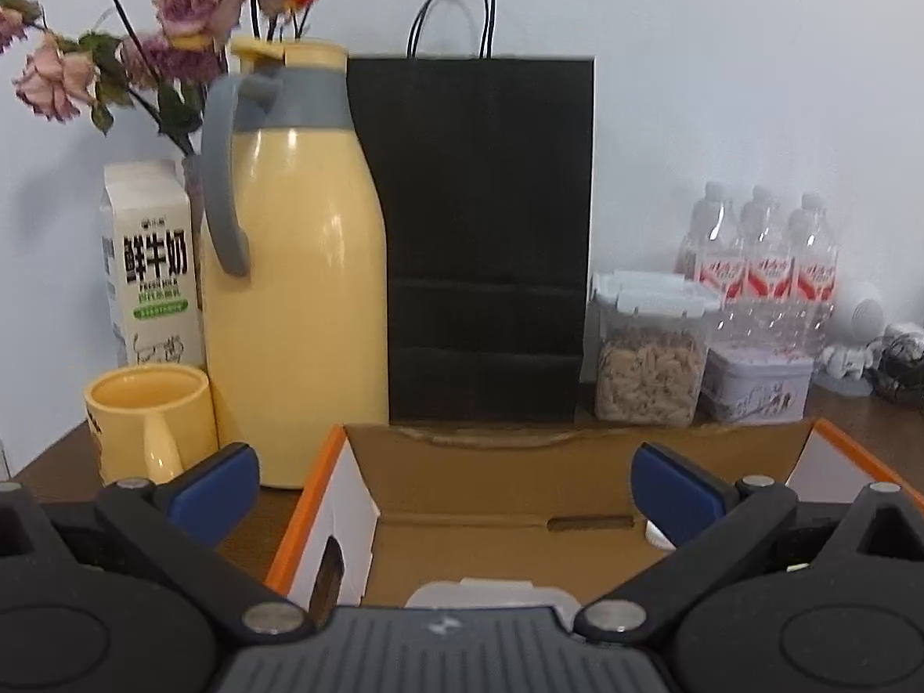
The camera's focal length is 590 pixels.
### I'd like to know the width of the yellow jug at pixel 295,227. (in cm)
Measured across, the yellow jug at pixel 295,227 comes to 13 cm.

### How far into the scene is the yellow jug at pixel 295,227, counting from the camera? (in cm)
The camera sees the yellow jug at pixel 295,227 at a depth of 36 cm.

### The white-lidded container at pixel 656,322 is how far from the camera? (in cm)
From the viewpoint of this photo, the white-lidded container at pixel 656,322 is 49 cm away.

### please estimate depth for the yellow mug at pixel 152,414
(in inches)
From where the picture was taken, the yellow mug at pixel 152,414 is about 13 in away.

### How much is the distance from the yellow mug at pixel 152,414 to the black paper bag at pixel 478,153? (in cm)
The distance separating the yellow mug at pixel 152,414 and the black paper bag at pixel 478,153 is roughly 33 cm.

